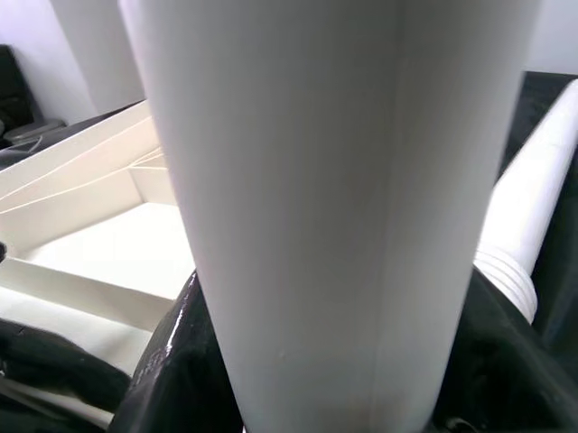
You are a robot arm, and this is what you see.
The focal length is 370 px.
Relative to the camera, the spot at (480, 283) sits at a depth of 6.9 cm.
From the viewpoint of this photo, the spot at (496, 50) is 4.6 cm away.
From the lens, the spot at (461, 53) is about 4.6 cm away.
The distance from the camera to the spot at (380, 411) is 5.8 cm.
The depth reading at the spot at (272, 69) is 4.8 cm.
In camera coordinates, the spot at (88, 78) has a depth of 84.6 cm.
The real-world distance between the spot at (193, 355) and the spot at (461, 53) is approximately 5.7 cm.
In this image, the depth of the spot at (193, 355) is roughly 5.7 cm.
